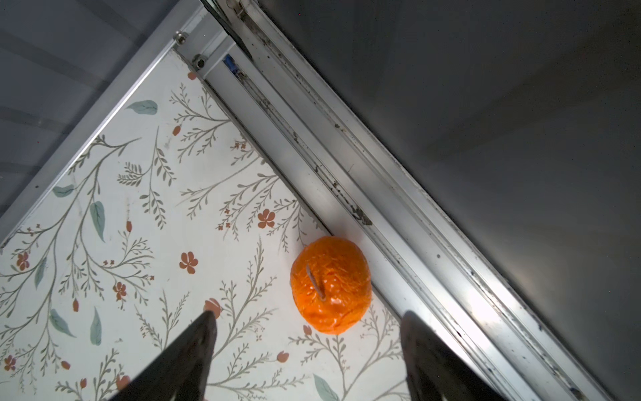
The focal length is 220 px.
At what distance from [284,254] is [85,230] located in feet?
0.597

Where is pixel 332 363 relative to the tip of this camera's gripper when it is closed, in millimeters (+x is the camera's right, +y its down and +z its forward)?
(17, 64, 69)

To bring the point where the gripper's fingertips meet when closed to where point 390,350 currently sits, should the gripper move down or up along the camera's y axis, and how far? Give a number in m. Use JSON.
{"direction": "down", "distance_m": 0.051}

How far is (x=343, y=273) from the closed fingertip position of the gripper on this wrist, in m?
0.038

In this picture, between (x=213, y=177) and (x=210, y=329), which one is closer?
(x=210, y=329)

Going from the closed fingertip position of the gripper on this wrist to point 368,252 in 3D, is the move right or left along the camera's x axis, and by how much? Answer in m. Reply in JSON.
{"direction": "right", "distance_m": 0.047}

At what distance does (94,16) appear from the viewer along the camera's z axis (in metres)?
0.177

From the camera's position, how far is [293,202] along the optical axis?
16.8 centimetres

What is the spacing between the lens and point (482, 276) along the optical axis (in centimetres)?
18.6

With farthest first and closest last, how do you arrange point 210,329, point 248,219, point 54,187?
1. point 54,187
2. point 248,219
3. point 210,329

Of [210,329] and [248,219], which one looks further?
[248,219]

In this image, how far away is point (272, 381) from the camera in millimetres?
171

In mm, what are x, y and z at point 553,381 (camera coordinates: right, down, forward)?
(195, 139, 180)

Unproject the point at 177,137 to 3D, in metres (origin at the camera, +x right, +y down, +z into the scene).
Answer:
(-0.108, -0.044, 0.185)

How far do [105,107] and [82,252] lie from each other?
0.411 feet

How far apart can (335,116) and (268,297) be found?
0.507ft

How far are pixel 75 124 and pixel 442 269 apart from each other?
371 millimetres

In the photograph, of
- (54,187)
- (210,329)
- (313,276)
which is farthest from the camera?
(54,187)

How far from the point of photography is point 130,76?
0.667 ft

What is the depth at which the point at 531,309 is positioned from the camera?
181mm

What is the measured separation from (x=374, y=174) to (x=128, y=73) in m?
0.238

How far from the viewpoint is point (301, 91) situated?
0.209 m

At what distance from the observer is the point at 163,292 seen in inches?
7.35

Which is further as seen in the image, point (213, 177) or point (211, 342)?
point (213, 177)

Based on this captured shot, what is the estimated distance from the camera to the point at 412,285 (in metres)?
0.176

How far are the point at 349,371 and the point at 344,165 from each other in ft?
0.488

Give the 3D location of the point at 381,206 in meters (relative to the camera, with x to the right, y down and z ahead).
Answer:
(0.061, 0.009, 0.194)
